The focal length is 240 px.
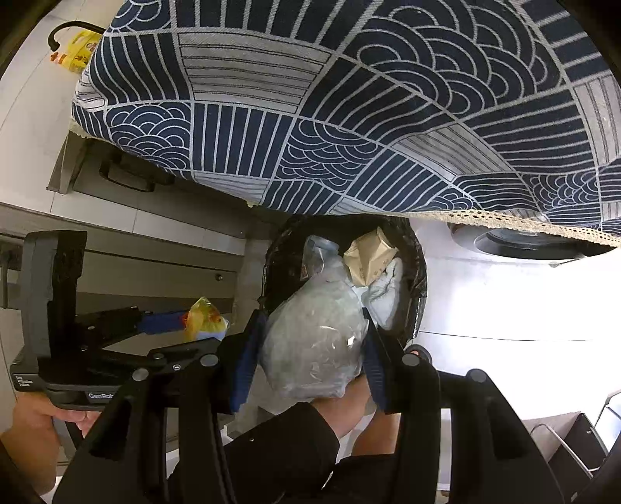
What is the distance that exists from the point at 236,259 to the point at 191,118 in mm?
957

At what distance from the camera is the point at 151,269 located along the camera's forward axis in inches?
27.19

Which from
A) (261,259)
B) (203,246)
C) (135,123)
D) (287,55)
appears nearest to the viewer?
(287,55)

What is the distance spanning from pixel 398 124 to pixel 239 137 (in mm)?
116

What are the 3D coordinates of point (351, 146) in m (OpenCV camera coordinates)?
(0.035, -0.087, 0.172)

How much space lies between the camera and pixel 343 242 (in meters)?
0.38

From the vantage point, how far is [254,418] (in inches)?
38.77

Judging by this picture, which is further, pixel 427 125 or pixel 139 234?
pixel 139 234

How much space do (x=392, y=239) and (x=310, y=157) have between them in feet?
0.61

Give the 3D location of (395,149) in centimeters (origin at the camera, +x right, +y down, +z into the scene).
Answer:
(6.9, -8.5, 16.6)

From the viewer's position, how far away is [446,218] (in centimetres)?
24.0

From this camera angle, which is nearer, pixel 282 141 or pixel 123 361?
pixel 123 361

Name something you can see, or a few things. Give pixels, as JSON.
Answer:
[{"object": "crumpled clear plastic bag", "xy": [314, 341]}]

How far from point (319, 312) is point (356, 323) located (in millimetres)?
19

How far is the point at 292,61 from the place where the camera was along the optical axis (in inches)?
3.32

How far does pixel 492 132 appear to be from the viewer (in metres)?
0.09

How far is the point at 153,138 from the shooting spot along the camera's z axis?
0.14 metres

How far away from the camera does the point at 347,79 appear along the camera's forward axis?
94 mm
